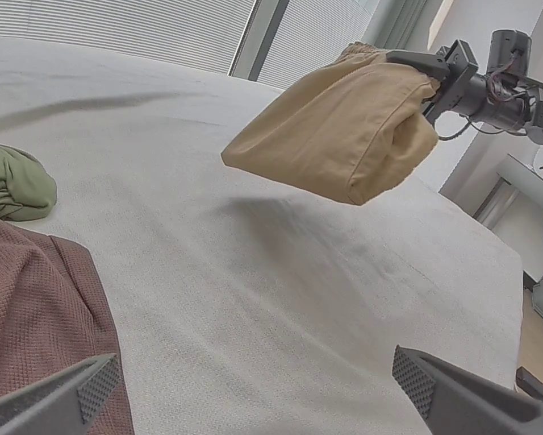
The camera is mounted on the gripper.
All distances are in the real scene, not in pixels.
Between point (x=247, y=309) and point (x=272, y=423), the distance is 112 millimetres.
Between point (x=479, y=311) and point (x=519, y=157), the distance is 2247 millimetres.
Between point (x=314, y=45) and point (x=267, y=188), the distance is 1459 millimetres.
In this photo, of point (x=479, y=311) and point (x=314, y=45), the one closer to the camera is point (x=479, y=311).
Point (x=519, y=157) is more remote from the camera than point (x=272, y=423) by 1726 millimetres.
